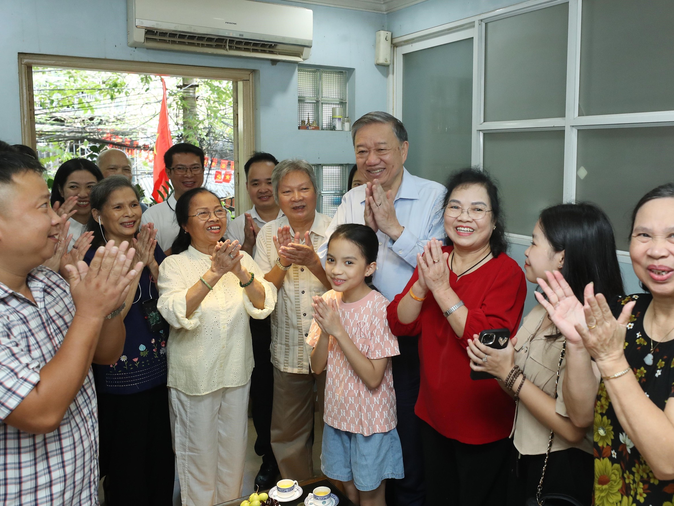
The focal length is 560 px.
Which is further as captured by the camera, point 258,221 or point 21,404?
point 258,221

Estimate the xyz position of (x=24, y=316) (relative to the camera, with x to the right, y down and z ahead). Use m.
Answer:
(-0.78, 0.16, 1.40)

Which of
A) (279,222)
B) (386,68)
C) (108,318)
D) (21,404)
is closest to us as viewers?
(21,404)

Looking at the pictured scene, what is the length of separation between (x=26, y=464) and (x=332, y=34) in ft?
13.2

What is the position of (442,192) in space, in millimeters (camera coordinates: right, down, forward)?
(456, -262, 2406)

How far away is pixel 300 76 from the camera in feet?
15.2

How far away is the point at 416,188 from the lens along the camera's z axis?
2.46 m

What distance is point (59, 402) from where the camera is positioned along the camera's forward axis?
4.31 feet

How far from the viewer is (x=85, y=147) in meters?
6.10

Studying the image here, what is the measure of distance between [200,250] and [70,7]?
2.29 metres

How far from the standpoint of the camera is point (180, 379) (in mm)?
2372

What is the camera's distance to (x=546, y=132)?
11.5 ft

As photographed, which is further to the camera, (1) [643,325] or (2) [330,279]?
(2) [330,279]

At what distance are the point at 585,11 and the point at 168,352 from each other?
293cm

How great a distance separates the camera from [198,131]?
6.30 metres

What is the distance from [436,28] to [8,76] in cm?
300

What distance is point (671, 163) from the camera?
2.81m

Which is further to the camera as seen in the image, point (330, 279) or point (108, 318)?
point (330, 279)

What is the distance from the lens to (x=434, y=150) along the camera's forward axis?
4.52 m

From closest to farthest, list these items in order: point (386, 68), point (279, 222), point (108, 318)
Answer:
point (108, 318), point (279, 222), point (386, 68)

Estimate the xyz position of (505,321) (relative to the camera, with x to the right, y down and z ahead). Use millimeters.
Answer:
(542, 221, 1791)

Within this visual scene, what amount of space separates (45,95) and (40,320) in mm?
5276

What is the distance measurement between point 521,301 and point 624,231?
60.5 inches
